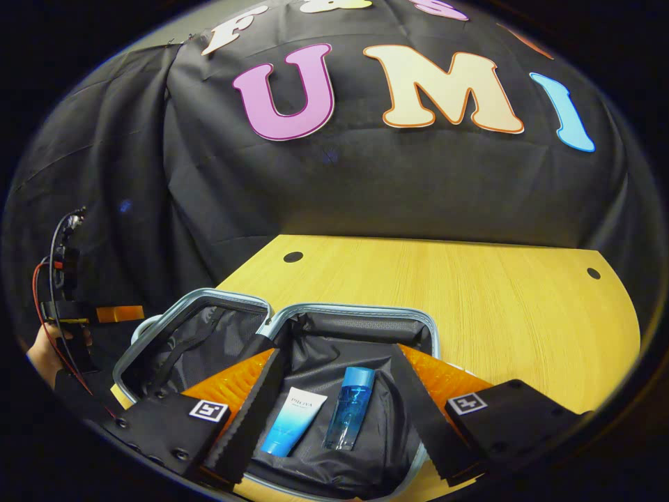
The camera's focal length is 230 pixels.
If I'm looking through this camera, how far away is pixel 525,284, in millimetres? 386 mm
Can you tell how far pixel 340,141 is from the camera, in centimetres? 51.9 cm
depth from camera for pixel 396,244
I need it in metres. 0.629 m
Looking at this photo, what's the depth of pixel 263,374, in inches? 4.3 in
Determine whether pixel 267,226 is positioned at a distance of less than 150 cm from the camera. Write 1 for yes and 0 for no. 1
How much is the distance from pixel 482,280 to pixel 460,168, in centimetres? 32.2 cm
